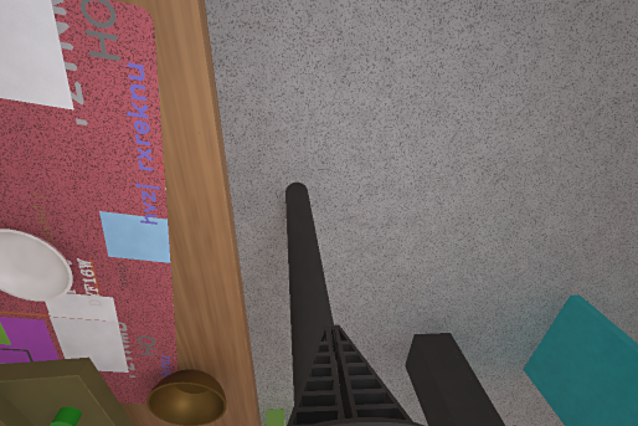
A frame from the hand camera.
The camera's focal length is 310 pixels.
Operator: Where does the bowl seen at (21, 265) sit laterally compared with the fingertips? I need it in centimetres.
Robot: Estimate: 28 centimetres left.
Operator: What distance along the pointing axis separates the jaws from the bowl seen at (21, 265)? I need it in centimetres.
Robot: 14 centimetres ahead.
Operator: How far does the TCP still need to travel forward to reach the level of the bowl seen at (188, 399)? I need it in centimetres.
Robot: Something like 13 centimetres.
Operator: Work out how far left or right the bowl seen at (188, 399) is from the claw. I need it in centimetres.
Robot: Approximately 16 centimetres left.
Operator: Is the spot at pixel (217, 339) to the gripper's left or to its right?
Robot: It's left for the spot at pixel (217, 339).
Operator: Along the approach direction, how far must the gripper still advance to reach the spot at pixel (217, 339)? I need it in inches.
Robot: 6 inches forward.
